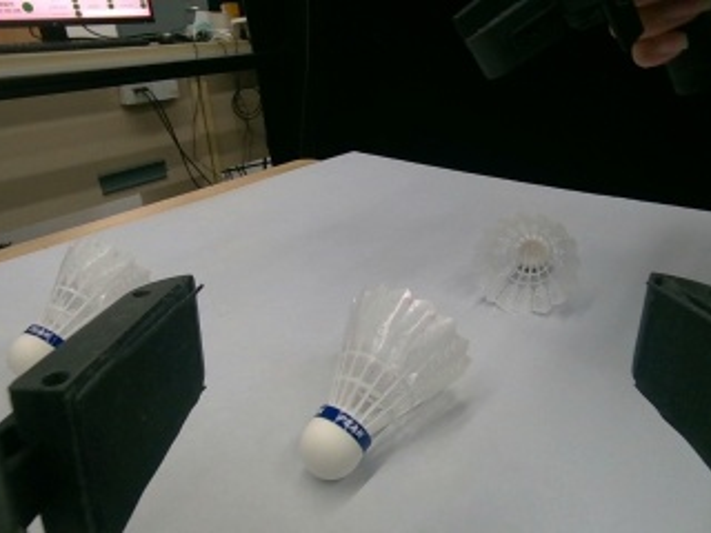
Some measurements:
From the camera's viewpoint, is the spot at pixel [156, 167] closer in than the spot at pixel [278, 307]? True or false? False
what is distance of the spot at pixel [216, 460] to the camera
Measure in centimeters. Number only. 21.2
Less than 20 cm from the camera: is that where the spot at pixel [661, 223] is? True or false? False
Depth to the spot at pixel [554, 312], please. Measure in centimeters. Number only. 30.1
